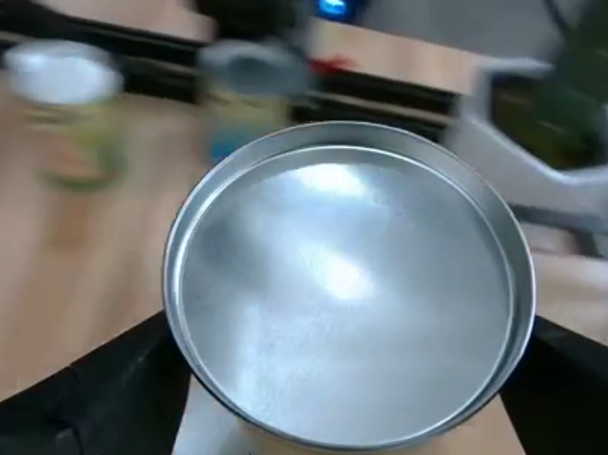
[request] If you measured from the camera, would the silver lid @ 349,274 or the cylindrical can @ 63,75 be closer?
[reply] silver lid
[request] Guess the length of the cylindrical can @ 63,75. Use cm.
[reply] 11.4
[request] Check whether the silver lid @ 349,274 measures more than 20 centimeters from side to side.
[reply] No.
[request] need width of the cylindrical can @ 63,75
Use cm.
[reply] 6.4
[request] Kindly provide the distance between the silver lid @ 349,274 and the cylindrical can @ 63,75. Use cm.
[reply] 33.5
